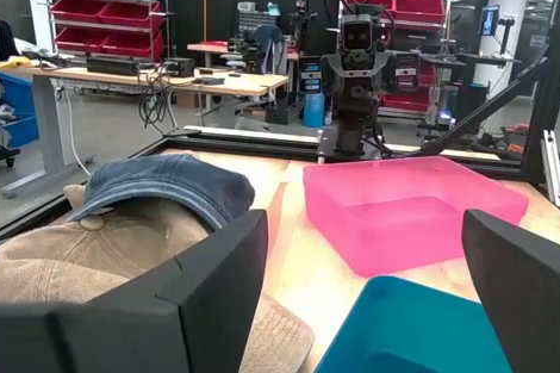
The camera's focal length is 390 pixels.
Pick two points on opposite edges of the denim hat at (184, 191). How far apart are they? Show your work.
True size ≈ 17.2 cm
Edge pixels: (87, 184), (252, 196)
Size in the image = √((252 - 87)² + (196 - 184)²) = 165 px
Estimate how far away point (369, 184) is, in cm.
59.8
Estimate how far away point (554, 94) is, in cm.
70.5
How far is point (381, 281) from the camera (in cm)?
30.7
